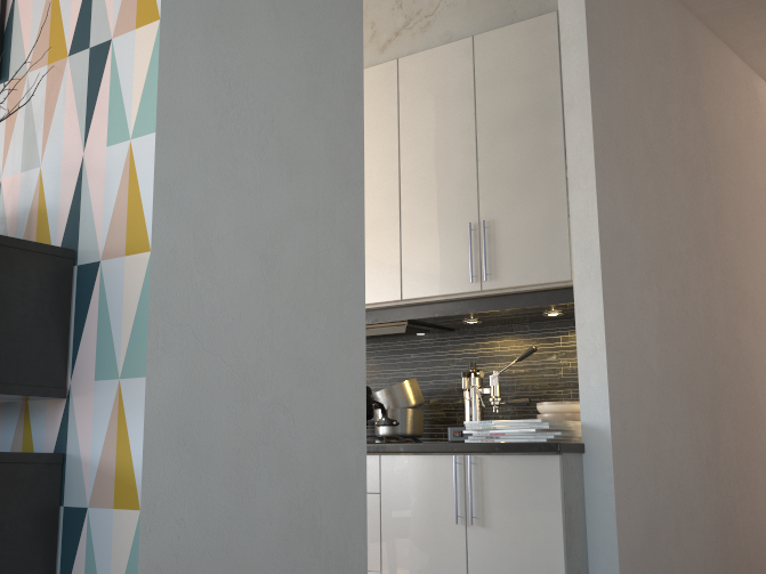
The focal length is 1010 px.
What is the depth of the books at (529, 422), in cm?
353.5
